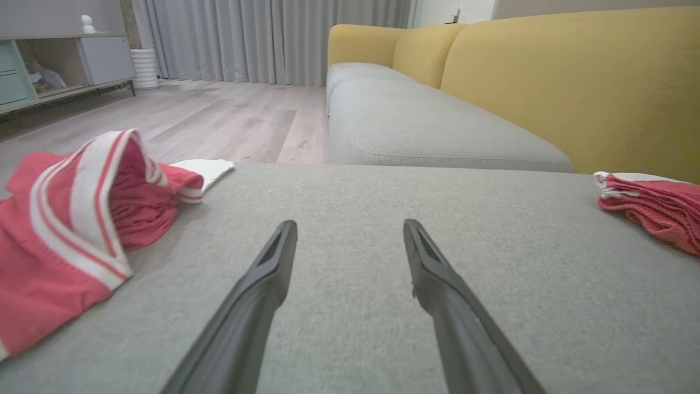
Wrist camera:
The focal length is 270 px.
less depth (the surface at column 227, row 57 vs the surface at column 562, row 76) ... The surface at column 562, row 76.
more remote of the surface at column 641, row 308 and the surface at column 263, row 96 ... The surface at column 263, row 96.
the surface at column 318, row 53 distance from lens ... 3.248m.
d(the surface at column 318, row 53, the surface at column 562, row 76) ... 3.131m.
